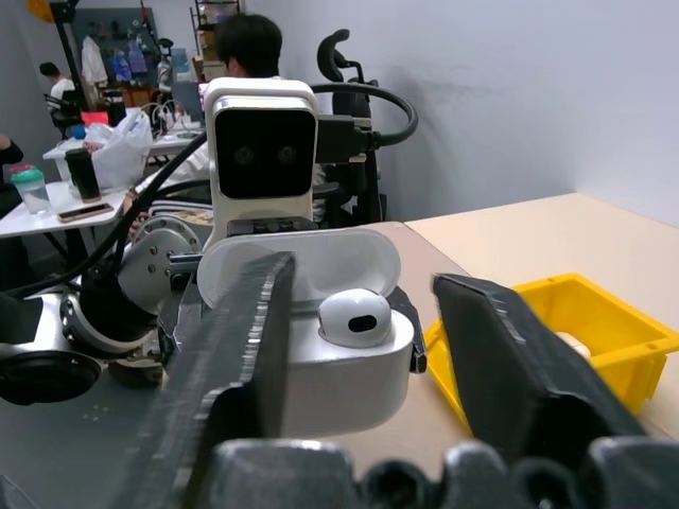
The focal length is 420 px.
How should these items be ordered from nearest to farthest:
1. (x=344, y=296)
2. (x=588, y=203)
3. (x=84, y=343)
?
(x=344, y=296), (x=84, y=343), (x=588, y=203)

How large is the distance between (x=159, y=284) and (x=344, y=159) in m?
0.15

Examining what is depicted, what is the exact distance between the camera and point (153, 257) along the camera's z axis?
9.98 inches

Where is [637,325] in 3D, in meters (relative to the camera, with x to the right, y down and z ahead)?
(0.259, 0.060, 0.353)

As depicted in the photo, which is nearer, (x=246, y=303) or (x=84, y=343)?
(x=246, y=303)

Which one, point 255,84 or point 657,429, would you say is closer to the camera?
point 255,84

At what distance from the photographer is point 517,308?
0.07m

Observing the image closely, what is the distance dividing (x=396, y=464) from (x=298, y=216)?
0.14 m

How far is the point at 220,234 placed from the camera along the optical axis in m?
0.19

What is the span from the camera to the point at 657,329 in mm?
337

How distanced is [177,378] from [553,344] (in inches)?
2.25

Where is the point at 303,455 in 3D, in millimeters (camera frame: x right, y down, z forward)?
(-3, 23, 49)

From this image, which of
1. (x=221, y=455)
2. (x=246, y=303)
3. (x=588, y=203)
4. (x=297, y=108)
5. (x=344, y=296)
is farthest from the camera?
(x=588, y=203)

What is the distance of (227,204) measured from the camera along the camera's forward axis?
0.18 m

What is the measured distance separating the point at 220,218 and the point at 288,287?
92 millimetres

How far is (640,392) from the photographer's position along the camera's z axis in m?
0.32

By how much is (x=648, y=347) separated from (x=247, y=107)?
33.8 centimetres

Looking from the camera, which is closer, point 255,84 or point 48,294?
point 255,84

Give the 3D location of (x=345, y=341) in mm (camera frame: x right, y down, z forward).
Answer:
(3, 21, 102)

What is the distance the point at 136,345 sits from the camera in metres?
0.30

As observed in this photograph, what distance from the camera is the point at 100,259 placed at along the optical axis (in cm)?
25.8

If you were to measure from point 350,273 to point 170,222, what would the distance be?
176 millimetres

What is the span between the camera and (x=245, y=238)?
11.1cm
